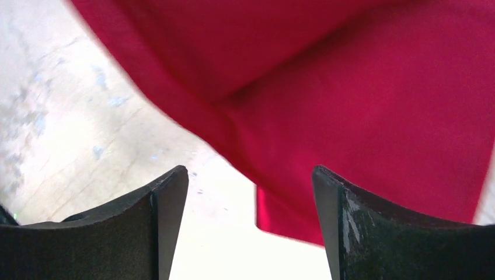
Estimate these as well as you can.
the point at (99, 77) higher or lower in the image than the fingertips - Higher.
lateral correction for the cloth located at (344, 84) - 87 millimetres to the right.
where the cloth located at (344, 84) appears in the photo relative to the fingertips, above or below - Above.
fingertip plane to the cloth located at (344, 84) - 108 millimetres.
